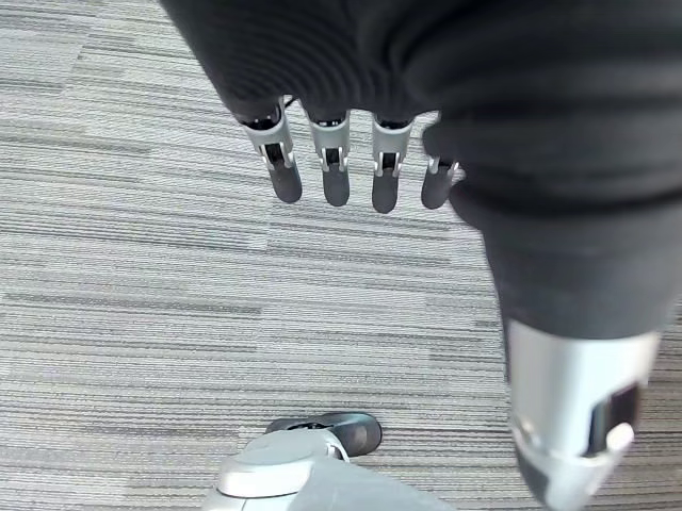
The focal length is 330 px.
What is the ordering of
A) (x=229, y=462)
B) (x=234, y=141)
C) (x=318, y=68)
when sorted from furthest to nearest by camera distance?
(x=234, y=141), (x=229, y=462), (x=318, y=68)

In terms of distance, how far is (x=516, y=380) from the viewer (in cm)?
7.6

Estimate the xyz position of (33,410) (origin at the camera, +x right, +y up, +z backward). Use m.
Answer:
(-0.450, -0.195, -0.482)

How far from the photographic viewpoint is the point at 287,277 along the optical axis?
1.875 feet

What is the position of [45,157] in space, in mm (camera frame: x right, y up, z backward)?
(-529, 208, -589)

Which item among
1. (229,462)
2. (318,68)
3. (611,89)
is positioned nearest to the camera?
(611,89)

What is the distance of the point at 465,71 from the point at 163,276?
0.591 metres

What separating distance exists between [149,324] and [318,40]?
564 millimetres

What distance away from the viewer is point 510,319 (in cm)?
7.1

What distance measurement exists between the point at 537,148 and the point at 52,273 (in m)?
0.691

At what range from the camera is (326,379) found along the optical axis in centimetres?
52.9

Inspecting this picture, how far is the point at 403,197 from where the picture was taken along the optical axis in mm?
644

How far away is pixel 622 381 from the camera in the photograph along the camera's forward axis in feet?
0.212

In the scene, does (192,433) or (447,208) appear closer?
(192,433)

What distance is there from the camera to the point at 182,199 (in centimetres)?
59.4

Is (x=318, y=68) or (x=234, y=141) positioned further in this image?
(x=234, y=141)

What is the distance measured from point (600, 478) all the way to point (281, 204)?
1.937ft

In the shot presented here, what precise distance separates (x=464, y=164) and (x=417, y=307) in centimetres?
53.2

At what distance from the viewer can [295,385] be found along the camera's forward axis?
20.56 inches

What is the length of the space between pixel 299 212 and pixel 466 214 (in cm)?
56.6

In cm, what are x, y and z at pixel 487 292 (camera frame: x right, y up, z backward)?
(25.1, -3.0, -59.8)

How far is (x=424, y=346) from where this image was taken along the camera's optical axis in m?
0.561

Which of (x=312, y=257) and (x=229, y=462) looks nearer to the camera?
(x=229, y=462)
